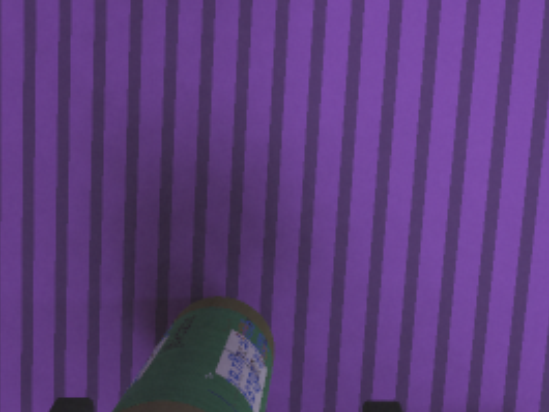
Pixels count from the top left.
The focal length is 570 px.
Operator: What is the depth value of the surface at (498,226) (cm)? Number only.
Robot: 26.6
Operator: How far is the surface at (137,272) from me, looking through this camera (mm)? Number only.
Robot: 284
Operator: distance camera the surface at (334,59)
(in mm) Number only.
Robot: 259
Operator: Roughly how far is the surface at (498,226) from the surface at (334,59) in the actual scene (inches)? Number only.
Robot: 4.3
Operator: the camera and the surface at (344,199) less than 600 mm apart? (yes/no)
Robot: Yes.
